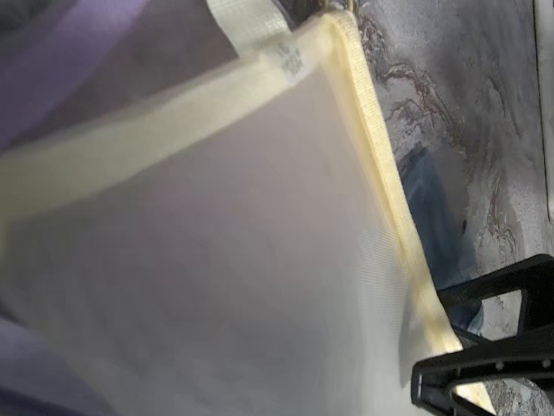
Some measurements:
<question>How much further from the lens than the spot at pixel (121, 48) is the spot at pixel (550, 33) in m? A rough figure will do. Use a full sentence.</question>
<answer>From the viewpoint, the spot at pixel (550, 33) is farther than the spot at pixel (121, 48) by approximately 0.15 meters.</answer>
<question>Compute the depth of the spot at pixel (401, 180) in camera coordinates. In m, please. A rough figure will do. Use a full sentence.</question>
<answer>The z-distance from the camera to the spot at pixel (401, 180) is 0.17 meters.</answer>
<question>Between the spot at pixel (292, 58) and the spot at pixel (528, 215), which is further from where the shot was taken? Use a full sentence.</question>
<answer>In this photo, of the spot at pixel (528, 215) and the spot at pixel (292, 58), the more distant one is the spot at pixel (528, 215).</answer>
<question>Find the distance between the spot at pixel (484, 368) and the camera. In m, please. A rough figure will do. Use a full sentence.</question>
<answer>The spot at pixel (484, 368) lies at roughly 0.13 meters from the camera.</answer>
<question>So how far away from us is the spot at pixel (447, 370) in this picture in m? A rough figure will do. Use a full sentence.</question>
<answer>The z-distance from the camera to the spot at pixel (447, 370) is 0.13 meters.</answer>
